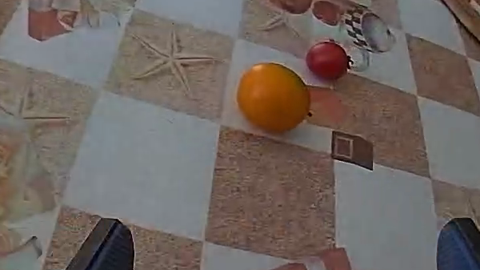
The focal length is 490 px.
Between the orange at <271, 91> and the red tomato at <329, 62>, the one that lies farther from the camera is the red tomato.
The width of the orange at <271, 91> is 37 mm.
